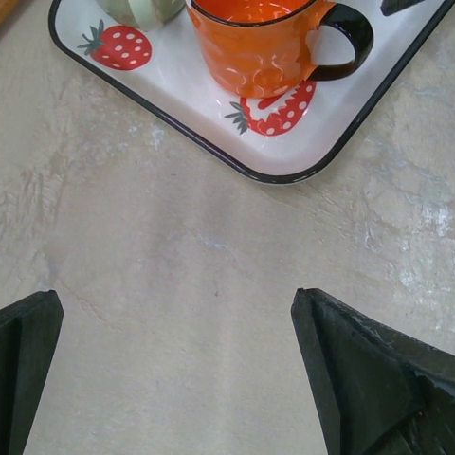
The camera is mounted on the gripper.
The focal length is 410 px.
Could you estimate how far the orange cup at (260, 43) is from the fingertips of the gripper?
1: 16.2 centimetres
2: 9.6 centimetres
1: 16.2 centimetres

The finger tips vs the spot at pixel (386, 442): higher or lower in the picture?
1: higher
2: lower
1: higher

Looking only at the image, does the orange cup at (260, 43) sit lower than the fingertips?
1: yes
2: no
2: no

